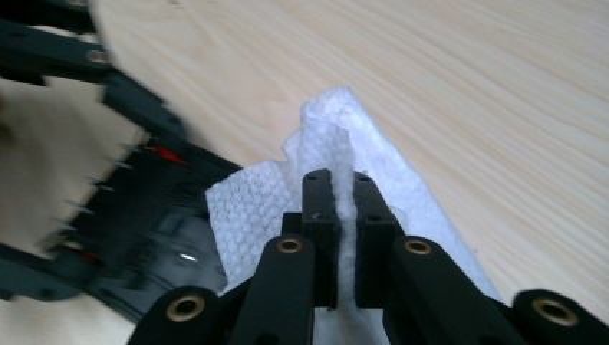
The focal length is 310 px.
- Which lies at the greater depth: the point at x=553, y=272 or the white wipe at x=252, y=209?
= point at x=553, y=272
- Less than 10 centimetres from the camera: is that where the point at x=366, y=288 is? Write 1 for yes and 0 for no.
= 1
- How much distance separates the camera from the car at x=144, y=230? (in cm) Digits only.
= 11.5
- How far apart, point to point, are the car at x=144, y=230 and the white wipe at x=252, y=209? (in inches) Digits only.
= 1.9
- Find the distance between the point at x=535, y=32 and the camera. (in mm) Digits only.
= 229
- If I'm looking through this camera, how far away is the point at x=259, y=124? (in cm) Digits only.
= 18.3
